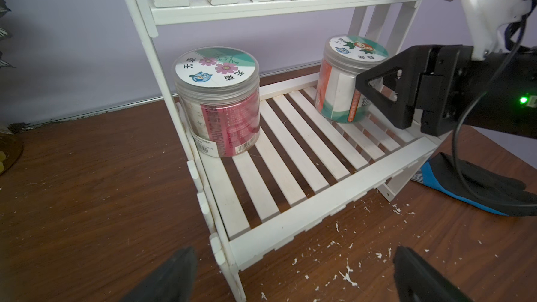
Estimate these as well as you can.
Compute the distance along the gripper's forward axis from the finger tips to the pink-flower jar at (217,98). No need to be exact. Estimated 4 in.
Based on this wrist cam shot, is the pink-flower jar at (217,98) left of where the TCP is now? (Y/N) Y
